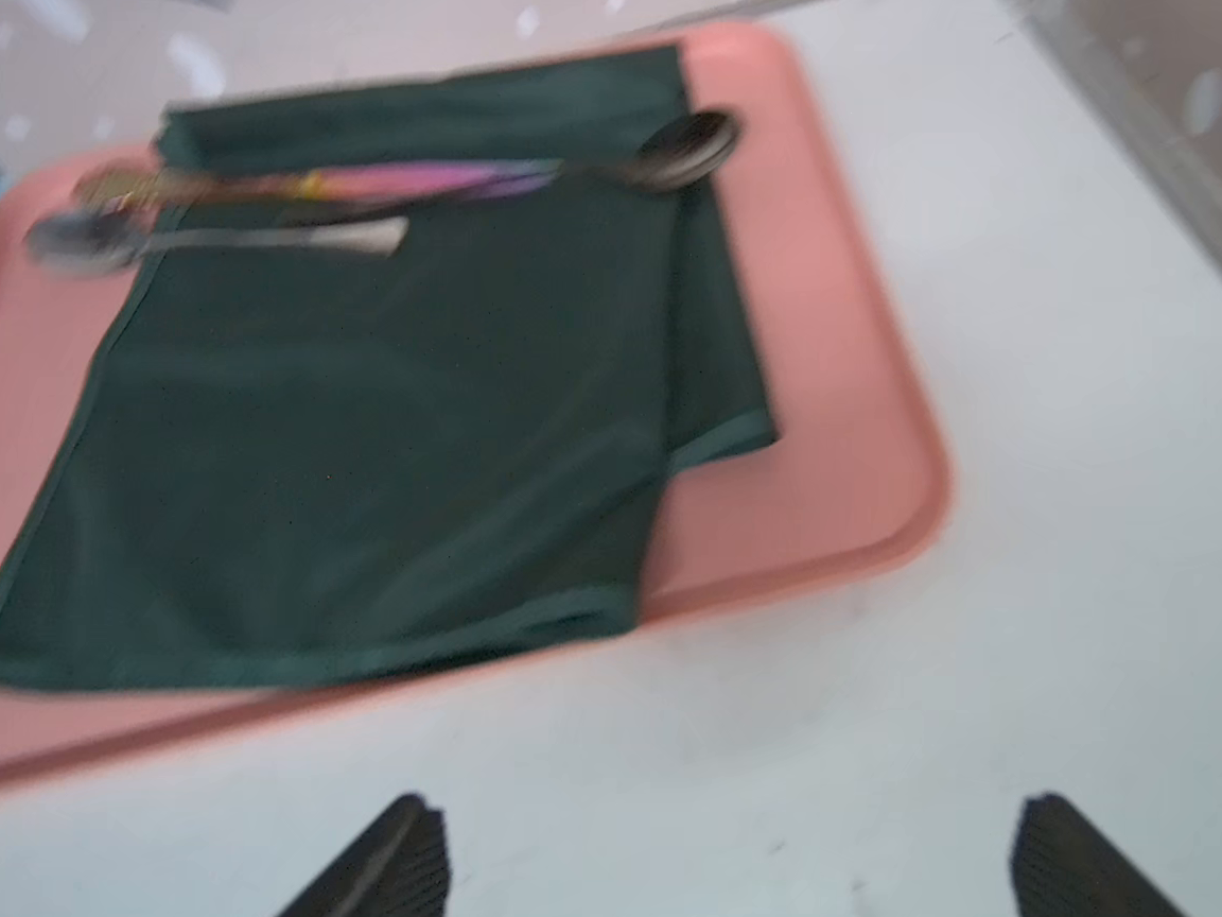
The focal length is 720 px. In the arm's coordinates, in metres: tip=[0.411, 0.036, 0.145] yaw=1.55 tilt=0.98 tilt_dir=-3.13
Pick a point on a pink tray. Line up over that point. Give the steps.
Pink tray: pixel (802, 501)
Where the gripper would land: (742, 849)
Gap right in the image ~ 0.022 m
Gap up in the image ~ 0.100 m
Image right, in the arm's axes = (cos(yaw), sin(yaw)) = (cos(1.55), sin(1.55)) = (0.021, 1.000)
Image up, in the arm's axes = (-sin(yaw), cos(yaw)) = (-1.000, 0.021)
Move = gap right * image right + gap up * image up = 0.022 * (0.021, 1.000) + 0.100 * (-1.000, 0.021) = (-0.100, 0.024) m
Target = tip + move = (0.411, 0.036) + (-0.100, 0.024) = (0.311, 0.060) m
Length of the move = sqrt((-0.100)**2 + 0.024**2) = 0.103 m
Lined up before moving (within 0.02 m)? 0.103 >= 0.02, so no
